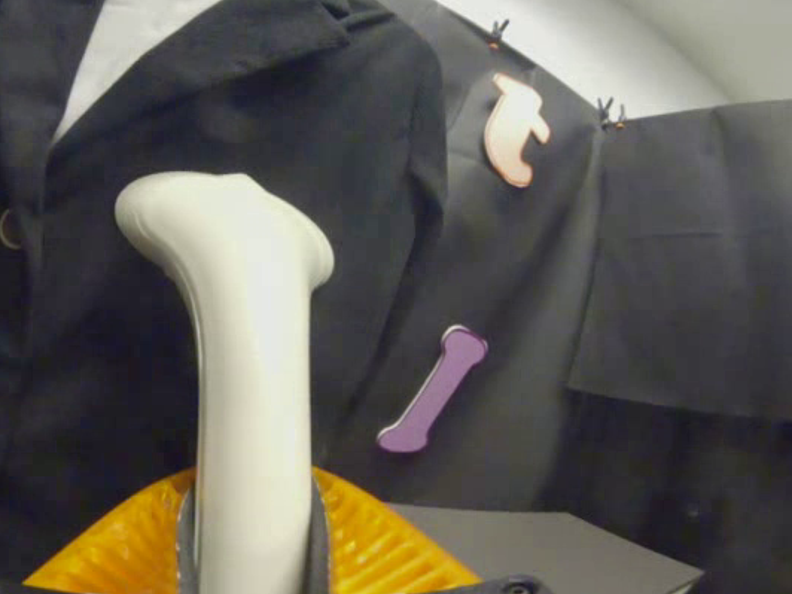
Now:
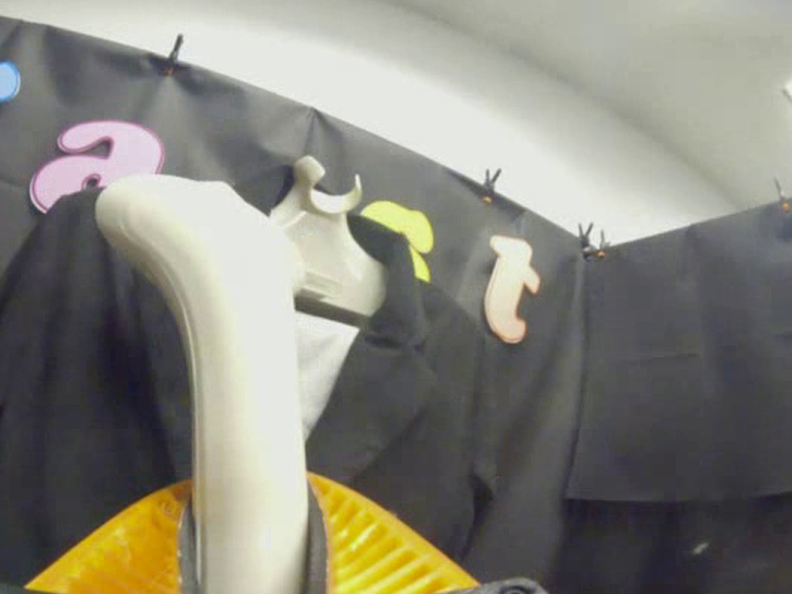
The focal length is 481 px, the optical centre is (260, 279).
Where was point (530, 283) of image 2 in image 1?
[538, 131]
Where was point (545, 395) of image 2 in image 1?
[552, 262]
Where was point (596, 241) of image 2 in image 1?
[615, 115]
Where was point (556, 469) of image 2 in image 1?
[559, 352]
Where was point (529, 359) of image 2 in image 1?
[535, 215]
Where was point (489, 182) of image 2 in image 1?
[496, 31]
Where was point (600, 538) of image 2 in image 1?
[605, 437]
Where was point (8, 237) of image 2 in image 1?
out of view
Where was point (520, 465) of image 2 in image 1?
[520, 328]
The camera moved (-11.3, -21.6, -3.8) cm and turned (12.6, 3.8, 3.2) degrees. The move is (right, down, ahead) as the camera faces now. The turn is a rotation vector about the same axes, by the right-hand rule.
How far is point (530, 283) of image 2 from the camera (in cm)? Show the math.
In image 1: (538, 131)
Lens distortion: too large to triangulate
Estimated depth ≈ 107.6 cm
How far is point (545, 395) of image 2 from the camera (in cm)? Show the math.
In image 1: (552, 262)
Lens distortion: too large to triangulate
Estimated depth ≈ 101.6 cm
